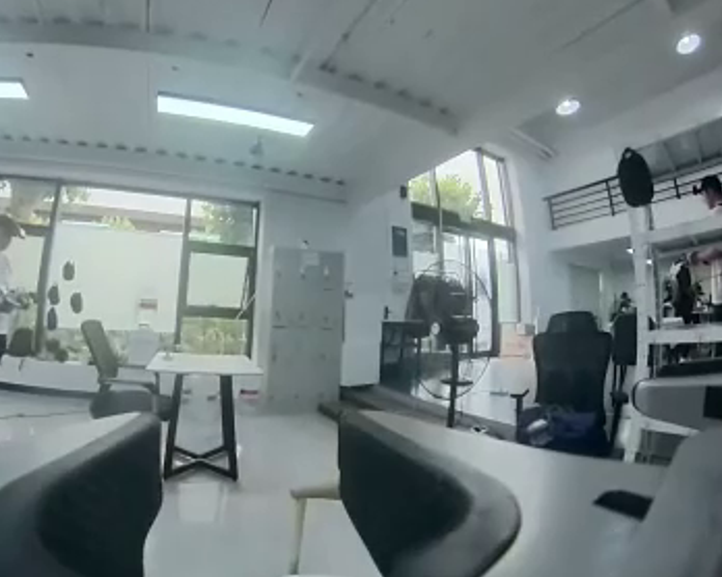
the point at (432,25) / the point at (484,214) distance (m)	6.16
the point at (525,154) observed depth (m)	8.46
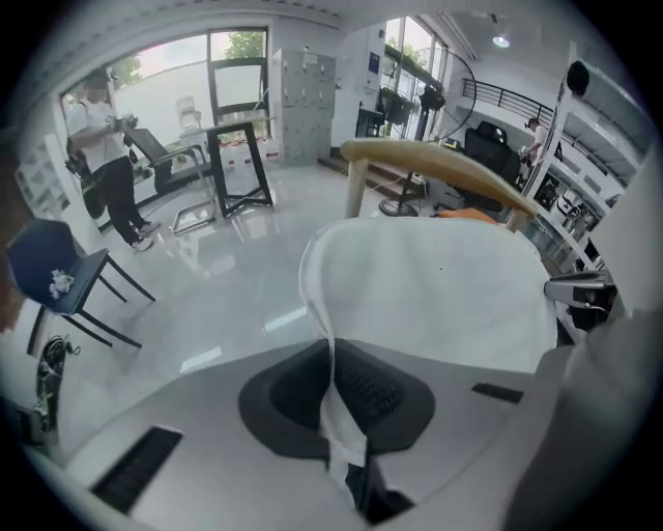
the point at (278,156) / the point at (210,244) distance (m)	2.27
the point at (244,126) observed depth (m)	1.01
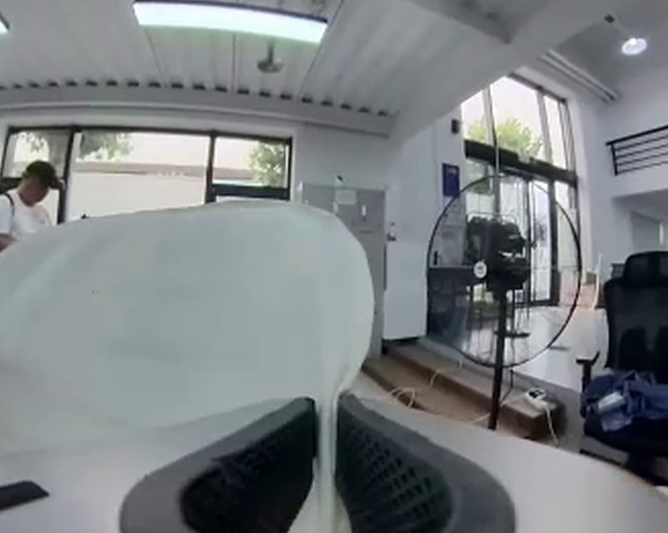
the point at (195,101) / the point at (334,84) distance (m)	1.62
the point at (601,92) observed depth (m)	5.76
